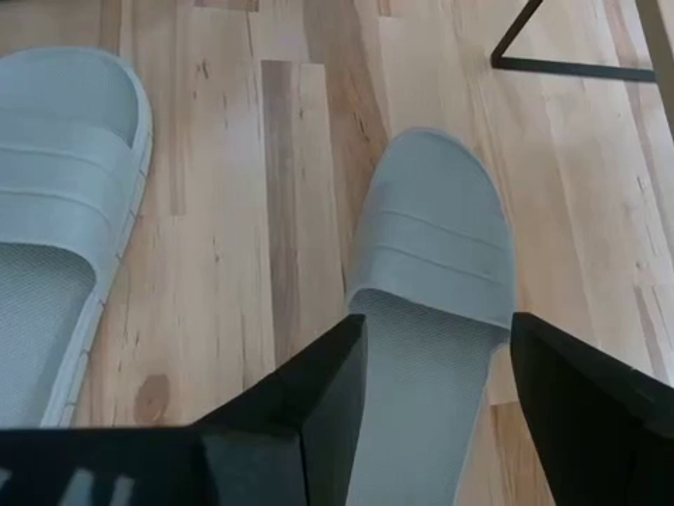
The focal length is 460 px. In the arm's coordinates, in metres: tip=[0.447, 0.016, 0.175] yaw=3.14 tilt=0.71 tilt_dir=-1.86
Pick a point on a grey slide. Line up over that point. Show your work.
Grey slide: at (427, 241)
Where the gripper would land: (348, 374)
Offset right in the picture ≈ 0.034 m
Offset up in the picture ≈ 0.069 m
Picture right, in the arm's axes = (cos(yaw), sin(yaw)) = (cos(3.14), sin(3.14)) = (-1.000, 0.002)
Picture up, in the arm's axes = (-sin(yaw), cos(yaw)) = (-0.002, -1.000)
Move = offset right · picture right + offset up · picture up = 0.034 · (-1.000, 0.002) + 0.069 · (-0.002, -1.000) = (-0.034, -0.069) m
Goal = tip + move = (0.447, 0.016) + (-0.034, -0.069) = (0.413, -0.053) m
Length of the move = √((-0.034)² + (-0.069)²) = 0.077 m
Lined up before moving (within 0.02 m)? 0.077 ≥ 0.02, so no
